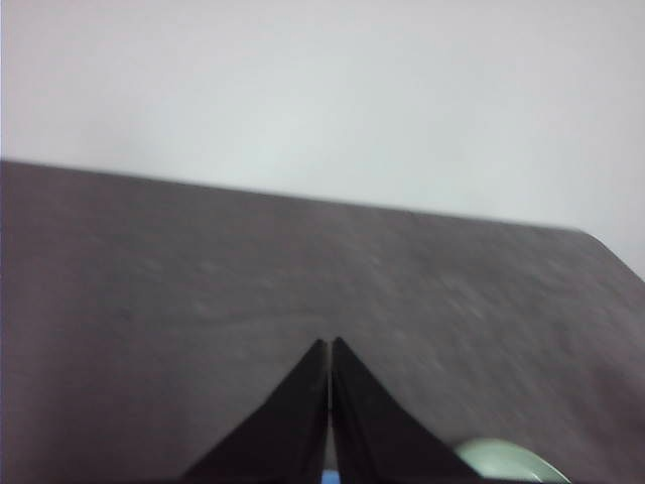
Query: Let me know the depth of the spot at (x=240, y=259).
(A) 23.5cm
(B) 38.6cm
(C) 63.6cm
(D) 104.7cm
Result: C
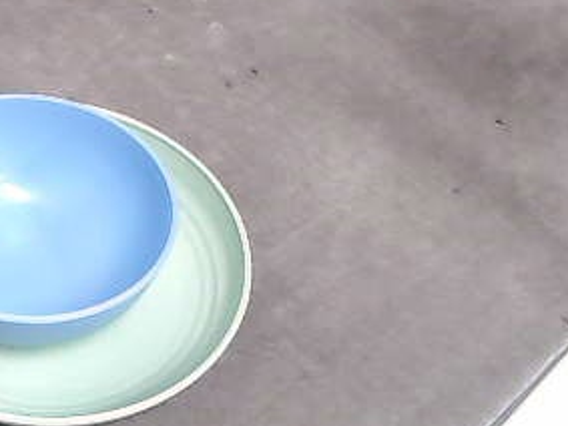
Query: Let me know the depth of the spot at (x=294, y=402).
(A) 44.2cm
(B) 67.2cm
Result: A
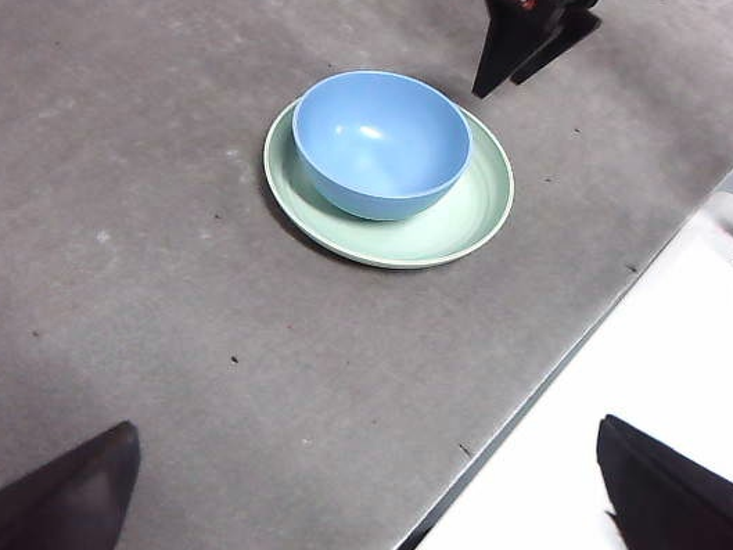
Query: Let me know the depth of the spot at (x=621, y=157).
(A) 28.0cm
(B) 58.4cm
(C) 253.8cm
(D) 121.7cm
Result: B
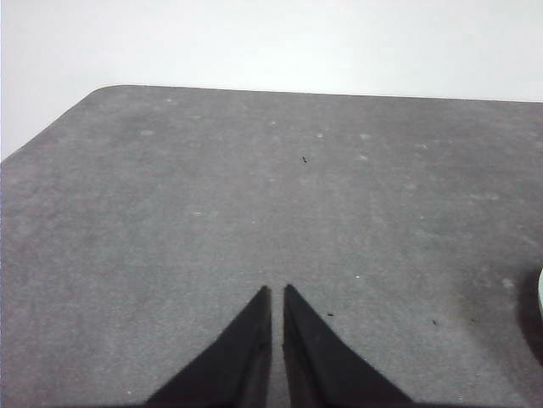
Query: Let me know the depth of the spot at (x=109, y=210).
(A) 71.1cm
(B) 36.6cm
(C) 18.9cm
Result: B
